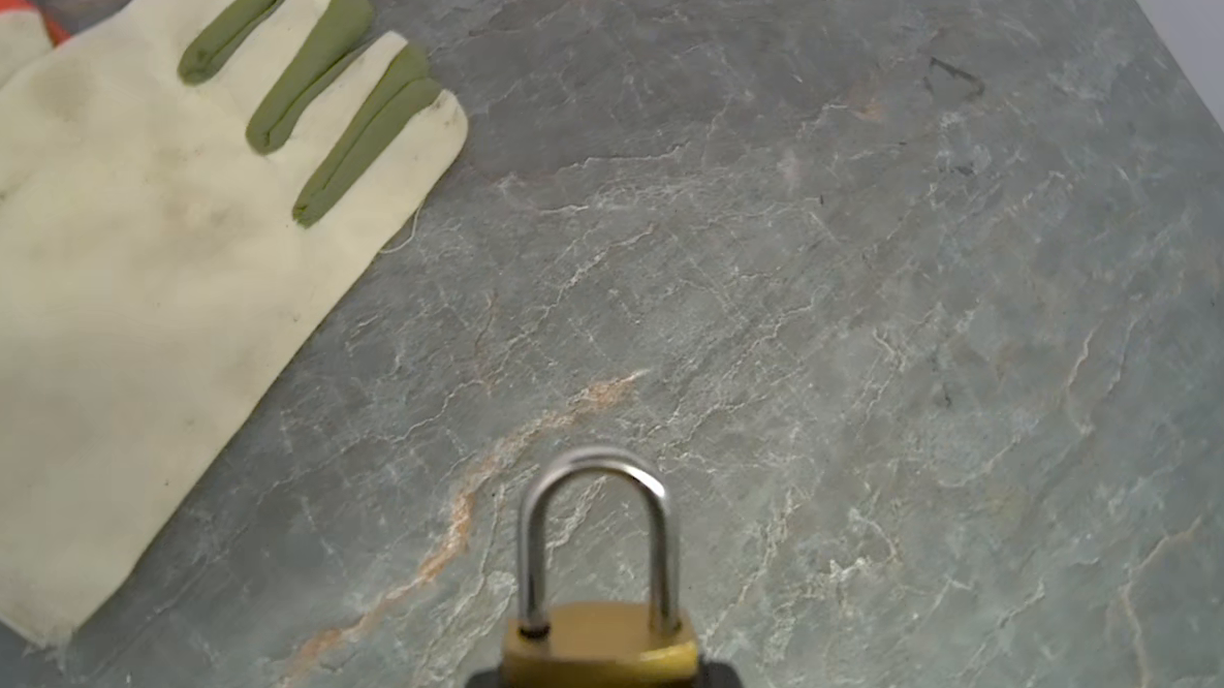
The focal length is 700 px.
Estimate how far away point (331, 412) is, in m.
0.266
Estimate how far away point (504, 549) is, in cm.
26.6
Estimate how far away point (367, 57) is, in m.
0.308
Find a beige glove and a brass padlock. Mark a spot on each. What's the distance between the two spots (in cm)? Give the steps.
Beige glove: pixel (48, 334), depth ≈ 24.0 cm
Brass padlock: pixel (598, 669), depth ≈ 8.5 cm
Difference in the image plane ≈ 19.1 cm
Depth difference = 24.0 - 8.5 = 15.5 cm
Straight-line distance = sqrt(difference in the image plane^2 + depth difference^2) = sqrt(19.1^2 + 15.5^2) = 24.6 cm
